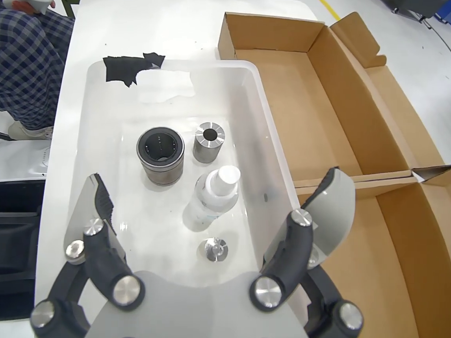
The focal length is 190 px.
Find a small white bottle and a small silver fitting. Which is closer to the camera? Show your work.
Small white bottle: pixel (213, 199), depth ≈ 14.7 cm
Small silver fitting: pixel (216, 248), depth ≈ 19.3 cm
Comparison: 14.7 < 19.3
Closer: small white bottle
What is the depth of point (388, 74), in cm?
43.7
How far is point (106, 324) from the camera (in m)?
0.049
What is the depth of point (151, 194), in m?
0.252
